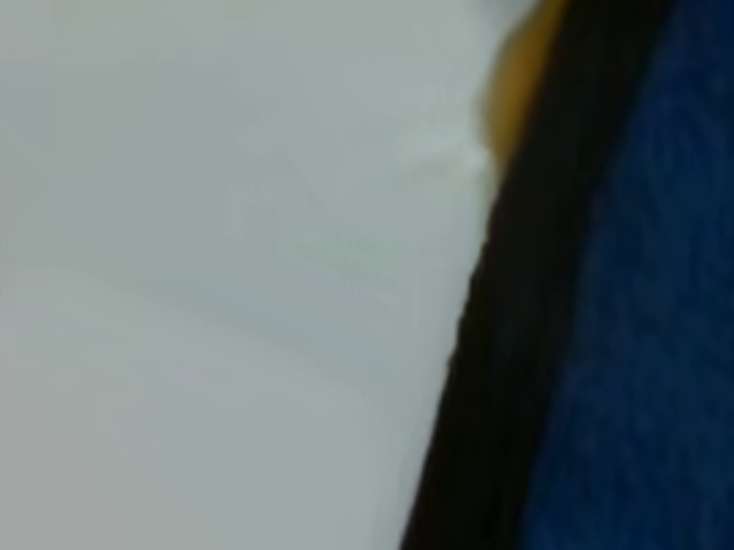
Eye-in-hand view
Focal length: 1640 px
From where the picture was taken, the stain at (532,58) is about 12 cm away.
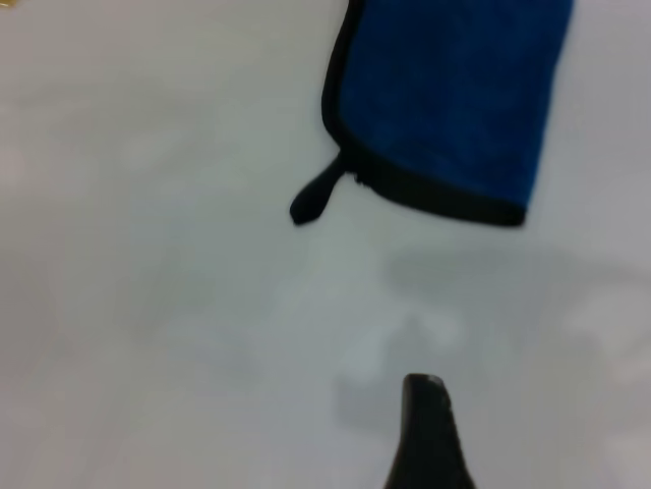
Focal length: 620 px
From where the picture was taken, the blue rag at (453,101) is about 32 cm away.
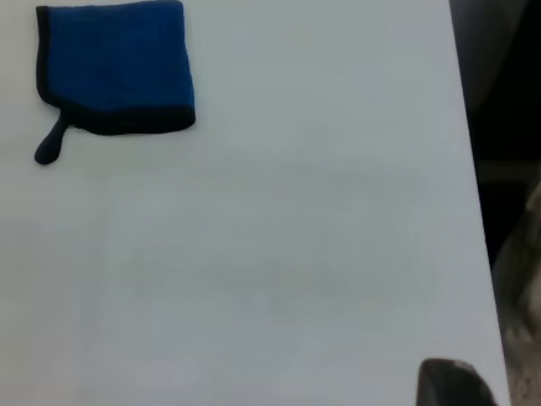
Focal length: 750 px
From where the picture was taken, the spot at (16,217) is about 50 cm away.
